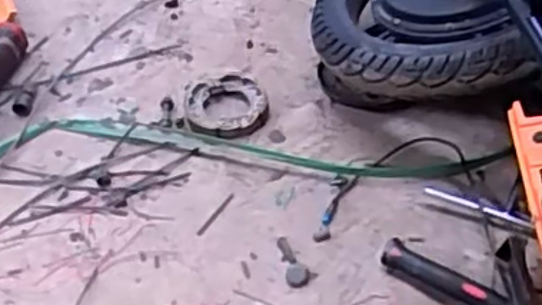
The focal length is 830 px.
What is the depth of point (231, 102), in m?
1.052
